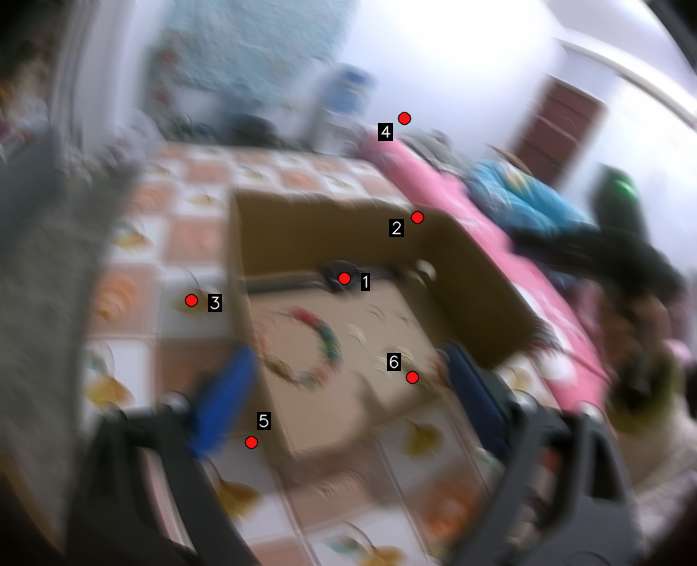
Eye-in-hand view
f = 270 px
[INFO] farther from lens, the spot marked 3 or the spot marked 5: spot marked 3
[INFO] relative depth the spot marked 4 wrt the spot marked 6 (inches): 68
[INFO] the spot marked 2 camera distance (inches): 14
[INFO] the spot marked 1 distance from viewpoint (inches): 13
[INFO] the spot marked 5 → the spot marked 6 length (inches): 7
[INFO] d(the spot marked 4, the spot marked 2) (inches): 84
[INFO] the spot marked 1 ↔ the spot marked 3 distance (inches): 7
